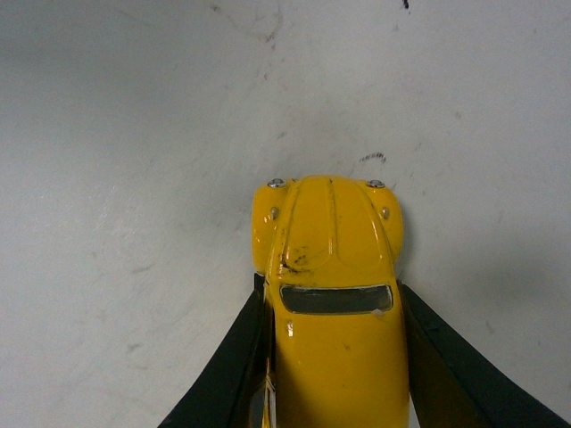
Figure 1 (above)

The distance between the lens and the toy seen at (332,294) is 8.8 centimeters.
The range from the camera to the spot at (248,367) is 6.9 centimeters.
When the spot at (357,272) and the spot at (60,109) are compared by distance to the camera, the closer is the spot at (357,272).
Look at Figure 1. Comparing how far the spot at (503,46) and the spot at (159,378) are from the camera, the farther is the spot at (503,46).
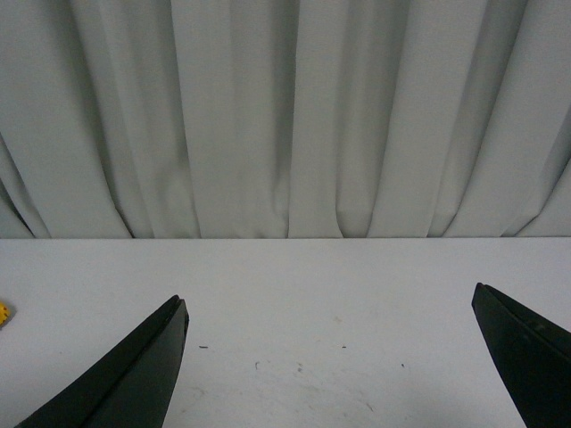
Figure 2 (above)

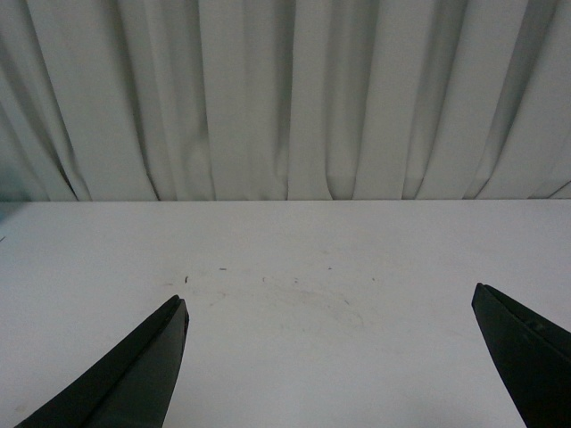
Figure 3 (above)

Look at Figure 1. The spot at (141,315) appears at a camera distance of 11.1 centimeters.
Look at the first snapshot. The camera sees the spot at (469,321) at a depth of 12.6 centimeters.
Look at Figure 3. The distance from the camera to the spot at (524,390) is 8.2 centimeters.
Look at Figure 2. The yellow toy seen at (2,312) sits 43.7 centimeters from the camera.
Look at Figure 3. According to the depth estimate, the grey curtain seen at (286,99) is 55.9 centimeters from the camera.
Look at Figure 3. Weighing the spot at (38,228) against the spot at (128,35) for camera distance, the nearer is the spot at (128,35).
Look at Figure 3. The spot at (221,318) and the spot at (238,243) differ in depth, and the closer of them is the spot at (221,318).
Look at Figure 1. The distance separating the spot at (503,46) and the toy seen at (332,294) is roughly 12.7 centimeters.
